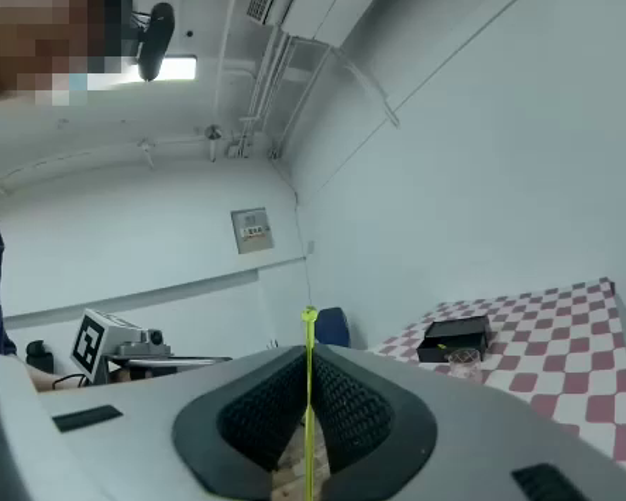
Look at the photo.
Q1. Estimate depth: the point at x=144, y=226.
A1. 82.5 inches

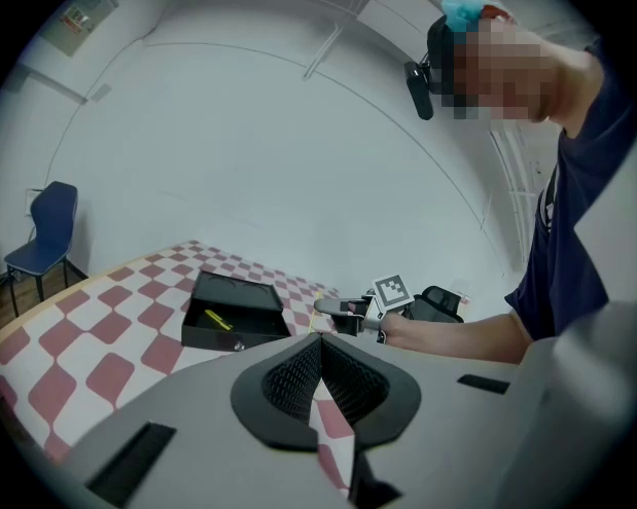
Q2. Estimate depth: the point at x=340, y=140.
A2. 34.6 inches

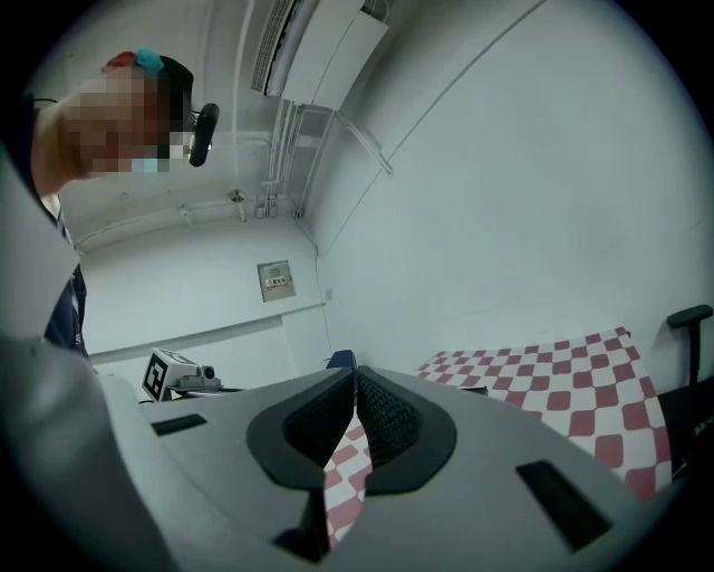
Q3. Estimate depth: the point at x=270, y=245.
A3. 95.0 inches

